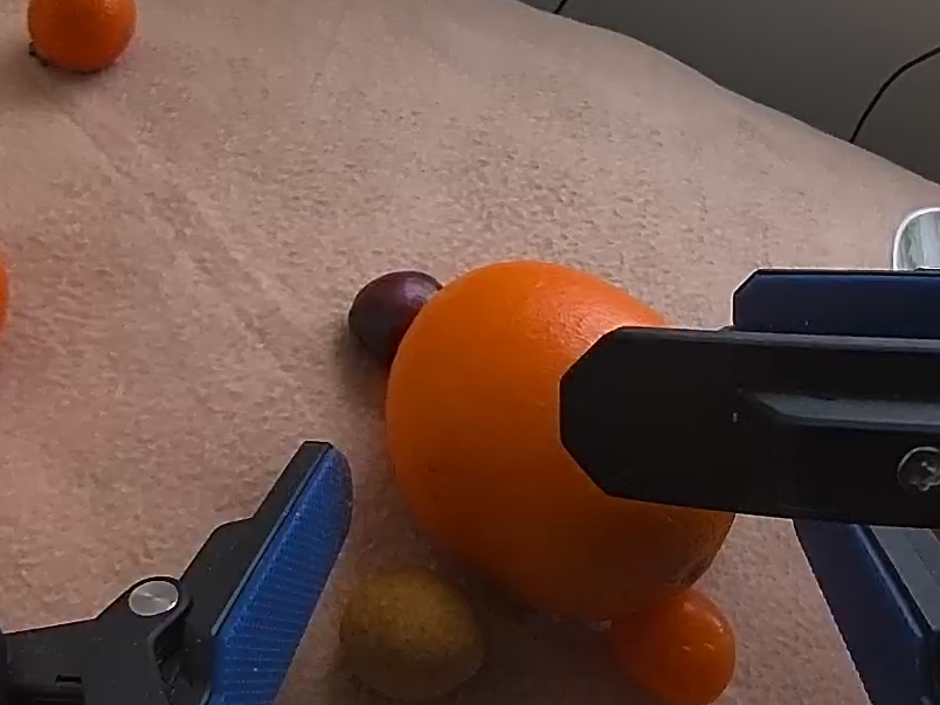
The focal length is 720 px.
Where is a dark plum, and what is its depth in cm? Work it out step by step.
Position in the image: (391, 309)
Edge pixels: (360, 350), (412, 270)
Apparent span = sqrt((412 - 360)^2 + (350 - 270)^2) = 95 px
Actual span ≈ 2.2 cm
Distance from the camera = focal length * actual span / apparent span = 720 * 2.2 / 95 = 16.7 cm
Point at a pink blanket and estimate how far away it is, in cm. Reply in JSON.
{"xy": [178, 139], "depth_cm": 18.2}
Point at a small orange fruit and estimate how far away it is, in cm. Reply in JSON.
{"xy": [675, 648], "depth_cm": 12.8}
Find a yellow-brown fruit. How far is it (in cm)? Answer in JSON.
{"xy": [412, 636], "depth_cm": 10.6}
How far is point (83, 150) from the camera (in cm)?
16.5
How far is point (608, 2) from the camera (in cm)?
44.1
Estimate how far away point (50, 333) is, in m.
0.131
